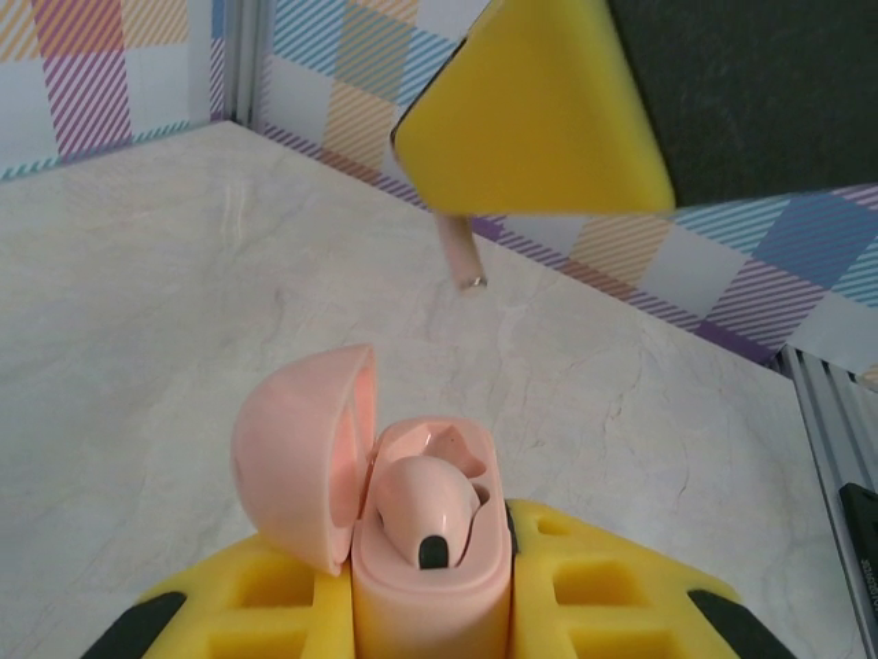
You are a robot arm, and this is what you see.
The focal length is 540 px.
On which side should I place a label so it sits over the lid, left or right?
Left.
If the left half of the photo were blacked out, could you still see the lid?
No.
